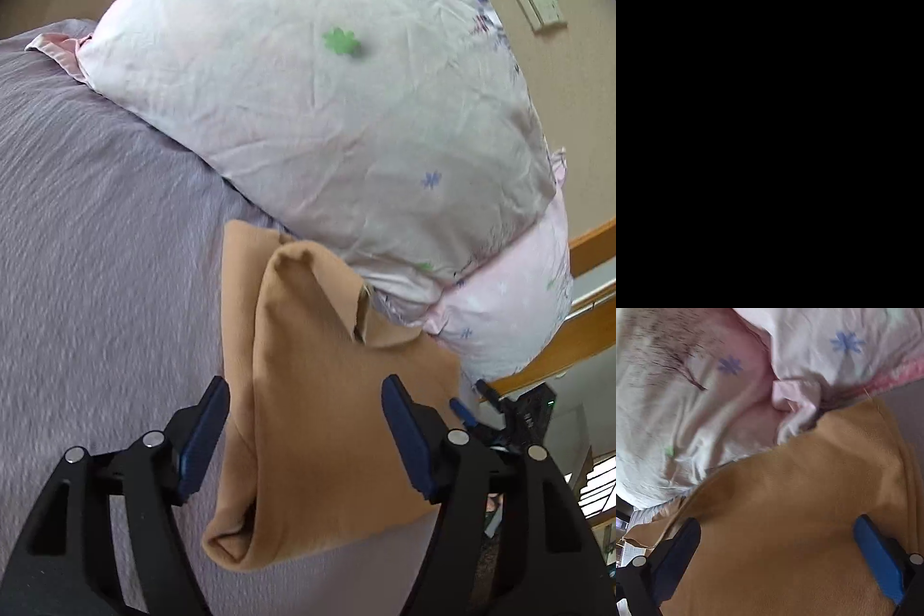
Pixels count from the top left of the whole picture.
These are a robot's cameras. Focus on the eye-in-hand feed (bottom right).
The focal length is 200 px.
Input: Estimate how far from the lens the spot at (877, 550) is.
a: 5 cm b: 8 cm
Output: b
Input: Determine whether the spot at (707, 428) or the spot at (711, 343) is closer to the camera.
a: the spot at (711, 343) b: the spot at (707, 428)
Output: a
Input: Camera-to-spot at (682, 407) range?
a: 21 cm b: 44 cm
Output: a
